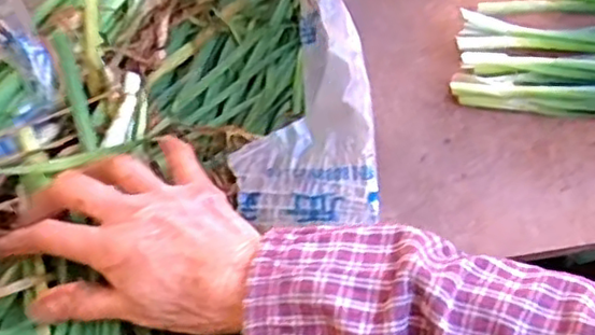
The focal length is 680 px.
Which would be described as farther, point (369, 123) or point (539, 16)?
point (539, 16)

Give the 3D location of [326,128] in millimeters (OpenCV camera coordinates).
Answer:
(19, -23, 430)

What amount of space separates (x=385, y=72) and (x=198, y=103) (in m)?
0.14

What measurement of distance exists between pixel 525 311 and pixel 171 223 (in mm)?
194

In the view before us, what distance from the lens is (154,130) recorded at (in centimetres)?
51.3

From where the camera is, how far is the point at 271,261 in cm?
35.6

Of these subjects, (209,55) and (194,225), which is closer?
(194,225)

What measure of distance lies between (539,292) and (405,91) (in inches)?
9.01

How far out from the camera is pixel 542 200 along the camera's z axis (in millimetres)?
446

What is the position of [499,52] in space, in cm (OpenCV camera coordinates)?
(14.7, -8.4, 49.3)

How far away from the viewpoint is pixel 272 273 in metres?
0.35

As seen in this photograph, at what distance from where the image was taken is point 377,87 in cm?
50.5

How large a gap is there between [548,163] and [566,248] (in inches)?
2.59

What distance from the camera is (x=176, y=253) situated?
37.4 centimetres

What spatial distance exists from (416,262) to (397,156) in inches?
6.53

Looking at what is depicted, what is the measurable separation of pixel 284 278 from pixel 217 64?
0.901 ft

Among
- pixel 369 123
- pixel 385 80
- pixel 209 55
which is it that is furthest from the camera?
pixel 209 55

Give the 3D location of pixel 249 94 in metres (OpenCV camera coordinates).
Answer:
(-0.034, -0.055, 0.560)

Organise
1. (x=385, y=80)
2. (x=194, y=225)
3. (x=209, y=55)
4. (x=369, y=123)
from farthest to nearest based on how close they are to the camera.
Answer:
(x=209, y=55) > (x=385, y=80) > (x=369, y=123) > (x=194, y=225)

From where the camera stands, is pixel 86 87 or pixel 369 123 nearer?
pixel 369 123

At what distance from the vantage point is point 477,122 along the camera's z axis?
1.571 ft

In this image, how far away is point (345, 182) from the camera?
1.376 feet

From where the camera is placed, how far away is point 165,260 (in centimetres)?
37.4
